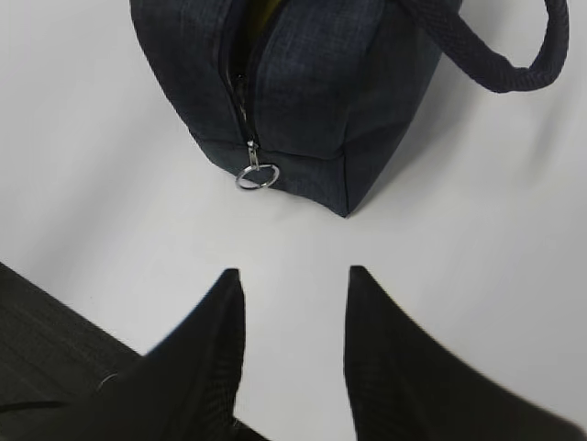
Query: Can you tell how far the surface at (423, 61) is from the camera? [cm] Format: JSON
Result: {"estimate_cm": 23.8}
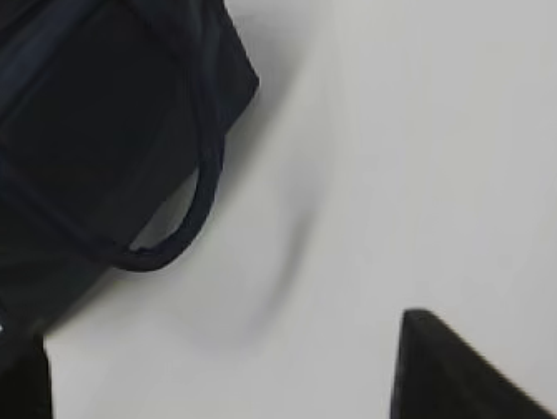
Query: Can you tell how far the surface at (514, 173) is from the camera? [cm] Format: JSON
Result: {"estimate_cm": 52.9}
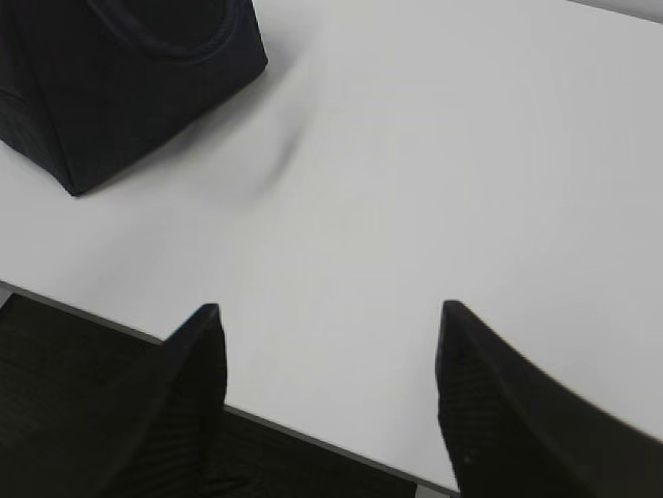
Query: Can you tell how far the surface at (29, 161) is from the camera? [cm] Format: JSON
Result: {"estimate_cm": 42.4}
